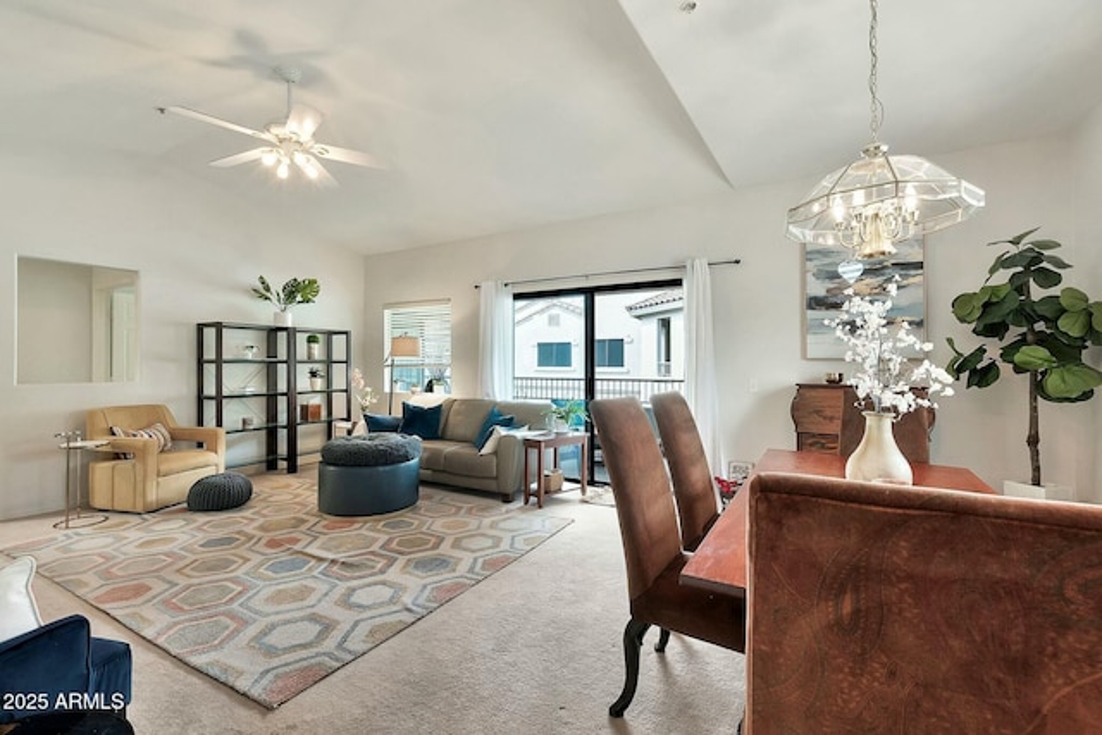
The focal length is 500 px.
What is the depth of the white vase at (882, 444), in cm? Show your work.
Edge pixels: (877, 411), (877, 483)
Actual size ≈ 22.9 cm
Size in the image = 483 - 411 = 72 px
Depth = focal length × actual size / size in the image = 500 × 22.9 / 72 = 159.0 cm
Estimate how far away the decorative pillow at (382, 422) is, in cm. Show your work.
Edge pixels: (362, 418), (401, 422)
Actual size ≈ 40.9 cm
Size in the image = √((401 - 362)² + (422 - 418)²) = 39 px
Depth = focal length × actual size / size in the image = 500 × 40.9 / 39 = 524.4 cm
